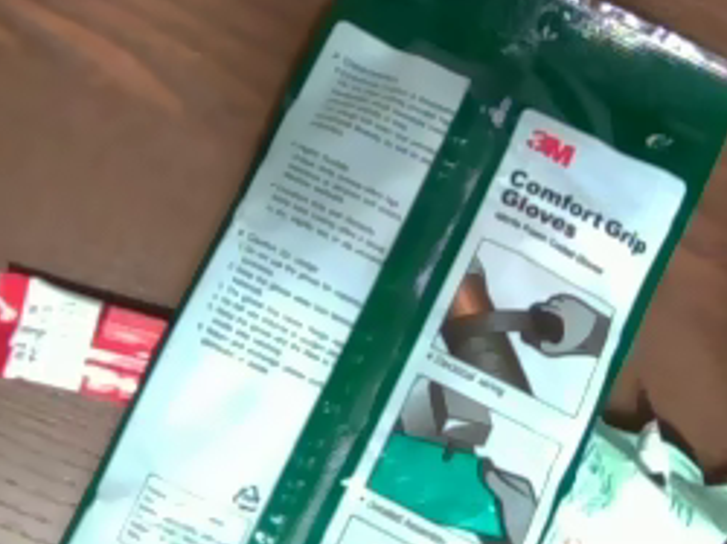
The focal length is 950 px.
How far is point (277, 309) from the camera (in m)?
0.30
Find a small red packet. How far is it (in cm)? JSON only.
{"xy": [77, 333], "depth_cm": 30.4}
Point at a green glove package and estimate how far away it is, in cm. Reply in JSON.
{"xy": [420, 379], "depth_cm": 29.3}
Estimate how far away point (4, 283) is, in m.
0.30
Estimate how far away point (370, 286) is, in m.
0.30
